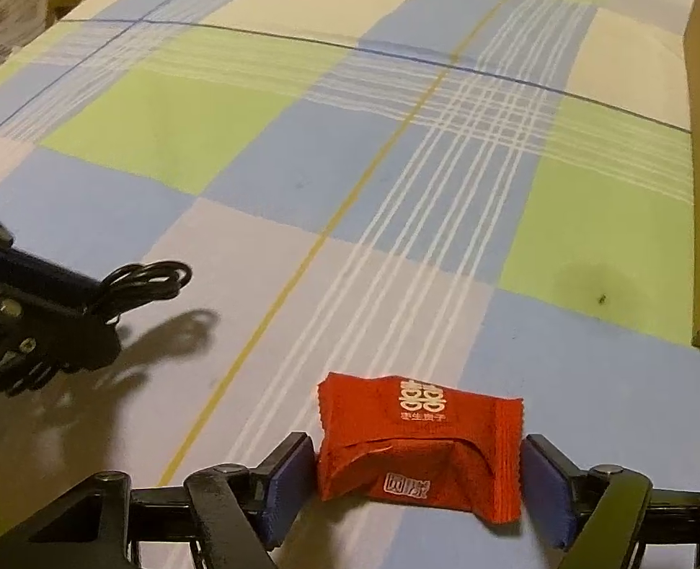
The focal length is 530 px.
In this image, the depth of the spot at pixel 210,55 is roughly 14.0 inches.
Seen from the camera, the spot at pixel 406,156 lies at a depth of 10.4 inches.
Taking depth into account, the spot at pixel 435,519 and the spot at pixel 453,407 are 1.5 inches apart.
